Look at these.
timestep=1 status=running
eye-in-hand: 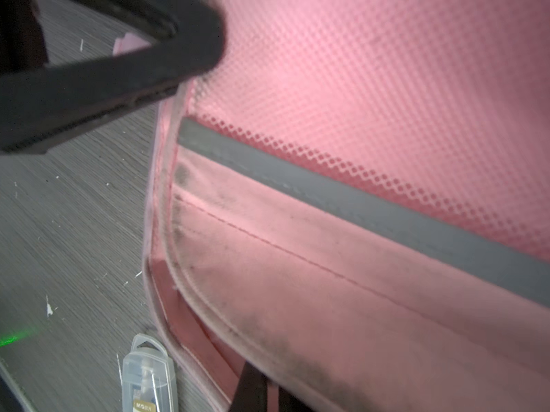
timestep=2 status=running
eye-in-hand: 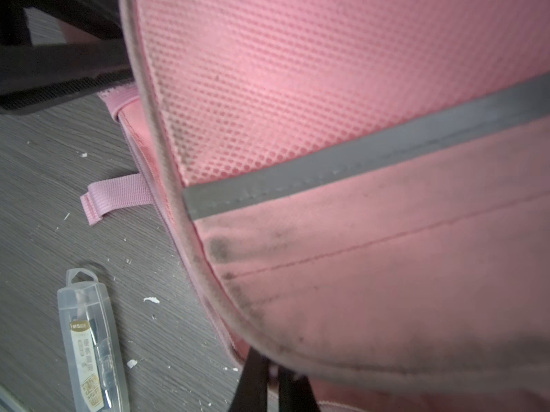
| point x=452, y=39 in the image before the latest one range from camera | 0.054 m. |
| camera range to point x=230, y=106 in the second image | 0.072 m. |
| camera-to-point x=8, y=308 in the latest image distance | 0.245 m. |
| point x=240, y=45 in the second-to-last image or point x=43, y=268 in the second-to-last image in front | Point x=240, y=45 in the second-to-last image. |
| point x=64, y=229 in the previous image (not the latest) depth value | 0.232 m. |
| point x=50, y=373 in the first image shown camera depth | 0.241 m. |
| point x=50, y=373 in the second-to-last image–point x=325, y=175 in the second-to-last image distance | 0.352 m. |
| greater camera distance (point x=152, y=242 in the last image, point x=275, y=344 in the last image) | Point x=152, y=242 in the last image. |
